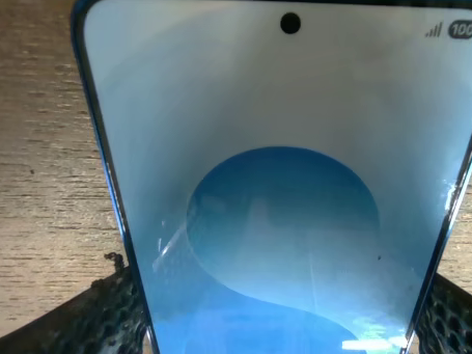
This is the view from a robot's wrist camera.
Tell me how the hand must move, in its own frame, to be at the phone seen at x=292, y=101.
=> Estimate: 0.2 centimeters to the right, 5.5 centimeters up and 0.7 centimeters back.
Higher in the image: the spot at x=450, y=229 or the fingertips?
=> In the image, the spot at x=450, y=229 appears higher than the fingertips.
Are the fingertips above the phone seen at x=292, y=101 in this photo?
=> No.
